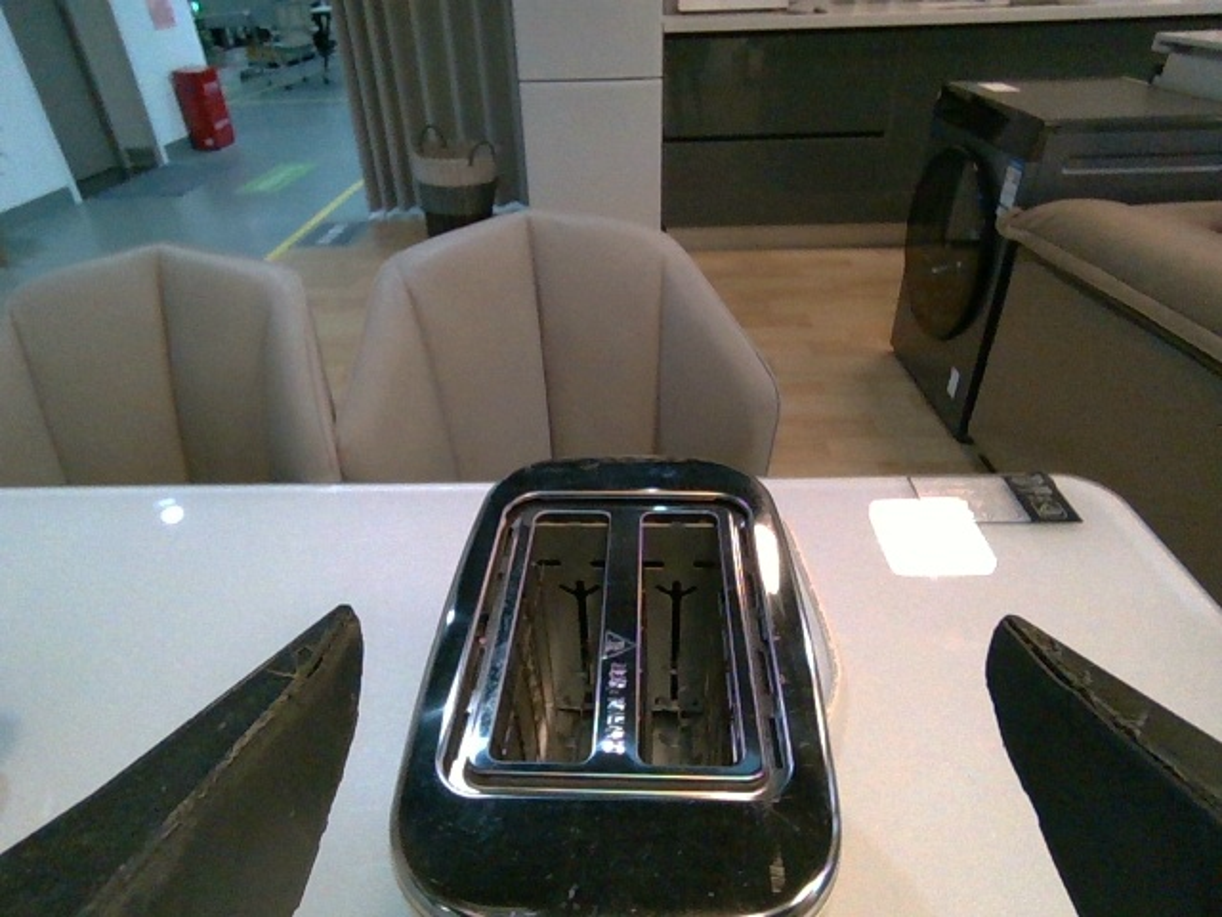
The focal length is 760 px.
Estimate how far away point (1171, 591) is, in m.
0.599
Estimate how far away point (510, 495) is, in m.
0.387
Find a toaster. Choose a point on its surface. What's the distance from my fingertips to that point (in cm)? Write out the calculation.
Where the fingertips would meet: at (670, 638), depth ≈ 10.0 cm
Toaster: at (617, 805), depth ≈ 24.1 cm
Ahead = object depth - fingertip depth = 24.1 - 10.0 = 14.1 cm
Right of the fingertips ≈ -0.6 cm
Down from the fingertips ≈ 8.5 cm
Straight-line distance = √(ahead² + right² + down²) = √(14.1² + (-0.6)² + 8.5²) = 16.5 cm
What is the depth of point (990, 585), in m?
0.607
